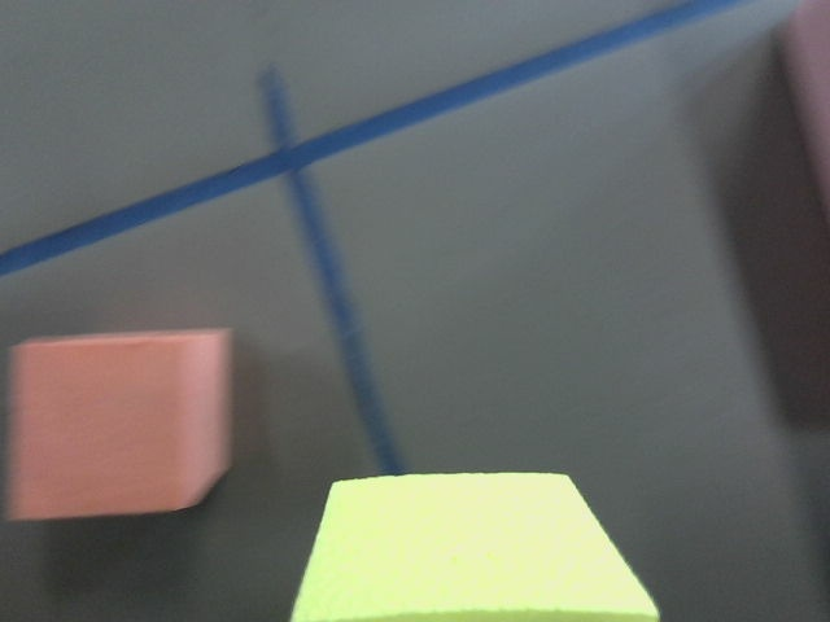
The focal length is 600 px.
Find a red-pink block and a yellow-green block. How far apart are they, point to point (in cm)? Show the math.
Red-pink block: at (119, 430), depth ≈ 20.7 cm
Yellow-green block: at (438, 537), depth ≈ 11.5 cm
Offset across the image ≈ 10.6 cm
Depth offset = 20.7 − 11.5 = 9.2 cm
Distance = √(offset across the image² + depth offset²) = √(10.6² + 9.2²) = 14.0 cm
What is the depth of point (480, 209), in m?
0.277
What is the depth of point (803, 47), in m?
0.286
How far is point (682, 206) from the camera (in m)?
0.285
